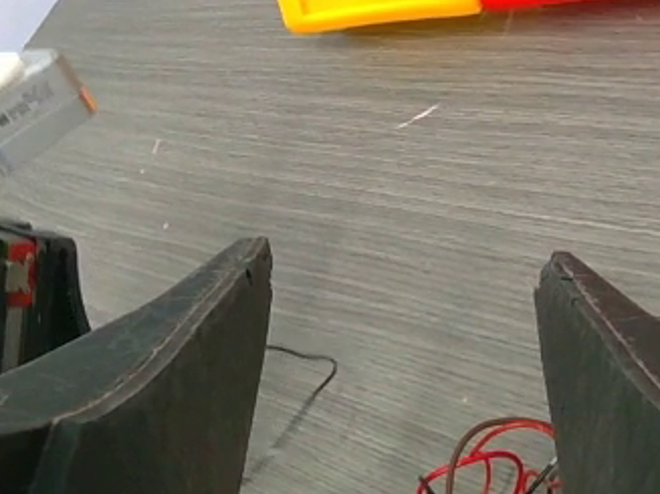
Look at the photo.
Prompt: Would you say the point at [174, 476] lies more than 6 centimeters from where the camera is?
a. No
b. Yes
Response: b.

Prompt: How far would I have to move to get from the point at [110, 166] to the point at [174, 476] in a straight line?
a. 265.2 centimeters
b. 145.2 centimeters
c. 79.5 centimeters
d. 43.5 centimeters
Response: d.

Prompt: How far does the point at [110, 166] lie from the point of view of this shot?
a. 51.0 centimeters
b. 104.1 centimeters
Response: a.

